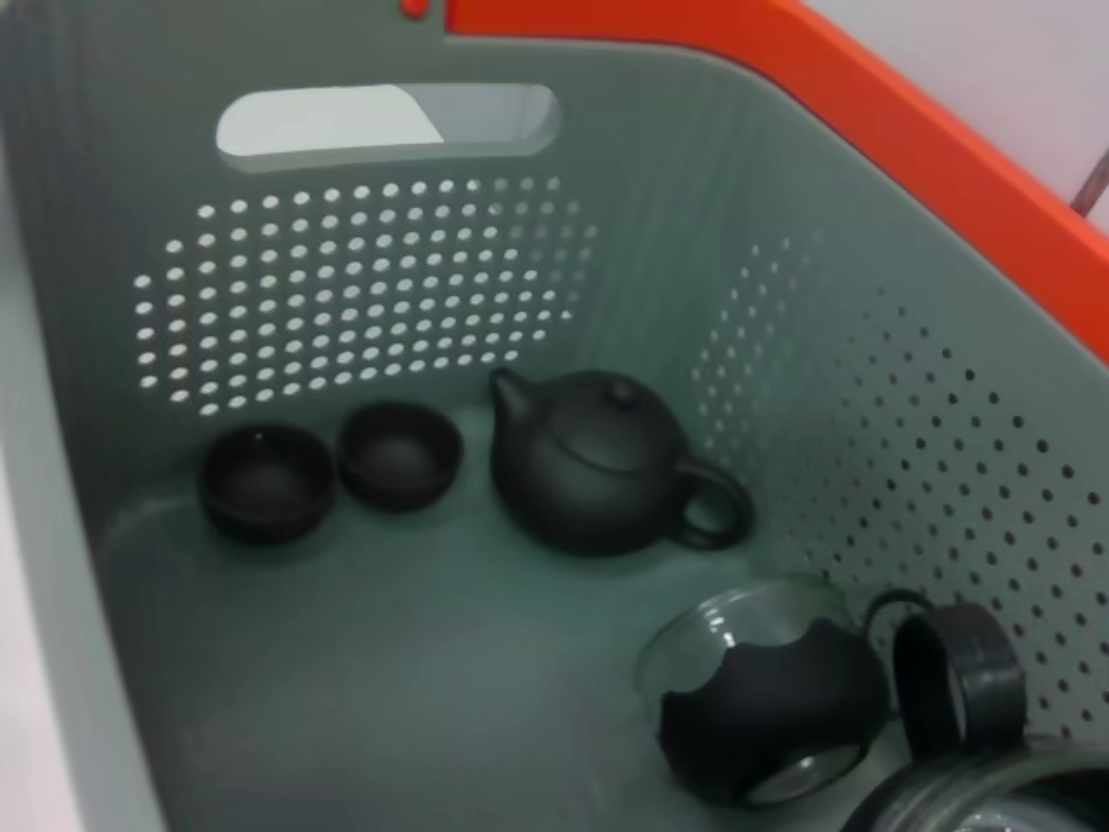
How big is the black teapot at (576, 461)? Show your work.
True size ≈ 8.3 cm
Edge pixels: (492, 461), (702, 461)
Size in pixels = 702 - 492 = 210 px
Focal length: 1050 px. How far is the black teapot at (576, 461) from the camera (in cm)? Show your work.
Distance = focal length · true size / size in pixels = 1050 · 8.3 / 210 = 41.5 cm
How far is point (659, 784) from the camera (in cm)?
35.3
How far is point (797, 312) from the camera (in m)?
0.38
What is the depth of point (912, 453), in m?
0.35
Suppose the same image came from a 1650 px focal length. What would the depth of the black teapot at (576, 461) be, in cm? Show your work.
Distance = focal length · true size / size in pixels = 1650 · 8.3 / 210 = 65.2 cm
